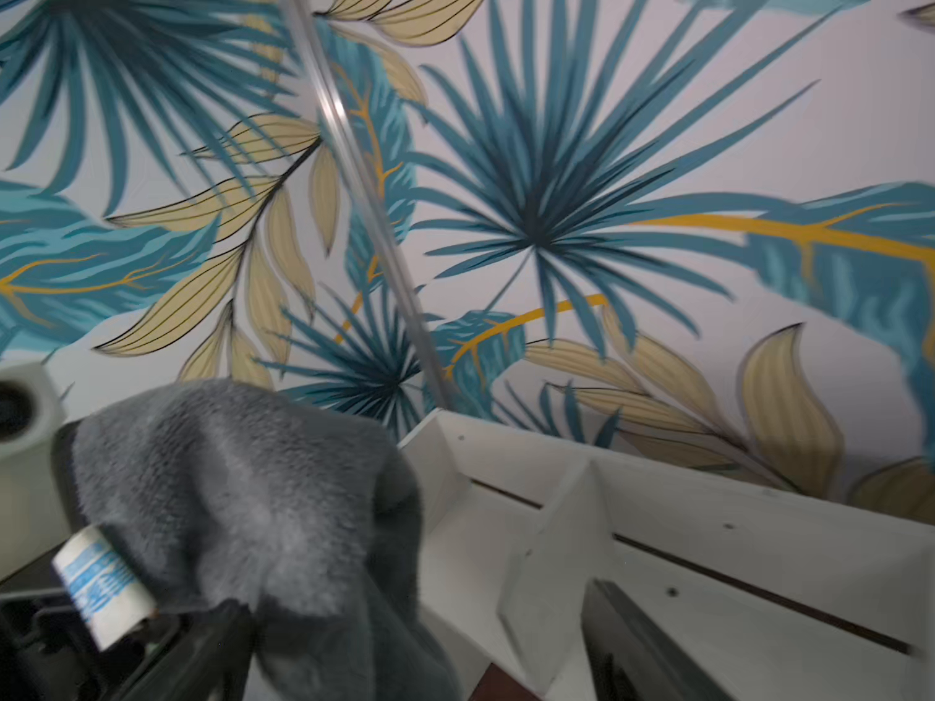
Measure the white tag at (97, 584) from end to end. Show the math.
Physical size ~ 2.7 cm
Edges: (65, 542), (131, 629)
Size in the image = sqrt((131 - 65)**2 + (629 - 542)**2) = 109 px
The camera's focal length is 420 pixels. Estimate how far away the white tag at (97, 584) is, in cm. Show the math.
Depth = focal length * physical size / size in the image = 420 * 2.7 / 109 = 10.4 cm
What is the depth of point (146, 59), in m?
0.542
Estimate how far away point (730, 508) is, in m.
0.284
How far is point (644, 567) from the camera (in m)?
0.372
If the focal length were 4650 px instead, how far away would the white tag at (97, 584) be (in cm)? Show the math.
Depth = focal length * physical size / size in the image = 4650 * 2.7 / 109 = 115.2 cm
